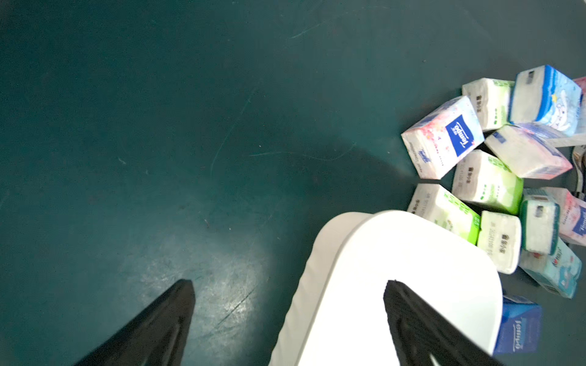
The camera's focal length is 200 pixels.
Question: Give me the range from the camera to pixel (533, 299).
1) 0.272 m 2) 0.383 m 3) 0.193 m
Answer: 1

Question: Find out if pixel (85, 326) is farther than 0.086 m from the camera
1) Yes 2) No
Answer: 1

Question: Which is nearer to us in this shot, pixel (474, 70) or pixel (211, 296)?
1) pixel (211, 296) 2) pixel (474, 70)
Answer: 1

Question: What's the depth to pixel (508, 193)?
1) 0.222 m 2) 0.150 m 3) 0.329 m 4) 0.102 m
Answer: 1

Question: How far apart, point to point, are pixel (508, 193) and pixel (85, 326)?
1) 0.269 m 2) 0.401 m
Answer: 2

